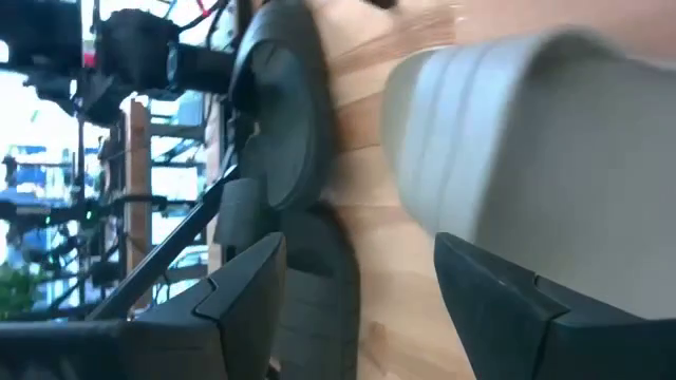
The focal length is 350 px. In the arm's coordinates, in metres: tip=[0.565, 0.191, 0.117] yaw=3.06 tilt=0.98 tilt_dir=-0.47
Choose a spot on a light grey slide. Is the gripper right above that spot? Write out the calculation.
Light grey slide: pixel (529, 126)
Going straight down, the gripper lands at: (537, 220)
Error right in the image: about -0.006 m
Error up in the image: about 0.050 m
Image right, in the arm's axes = (cos(yaw), sin(yaw)) = (cos(3.06), sin(3.06)) = (-0.997, 0.082)
Image up, in the arm's axes = (-sin(yaw), cos(yaw)) = (-0.082, -0.997)
Move = error right * image right + error up * image up = -0.006 * (-0.997, 0.082) + 0.050 * (-0.082, -0.997) = (0.002, -0.050) m
Goal = tip + move = (0.565, 0.191) + (0.002, -0.050) = (0.567, 0.141) m
Distance to move = sqrt(0.002^2 + (-0.050)^2) = 0.050 m
Lined up (within 0.02 m)? 0.050 >= 0.02, so no
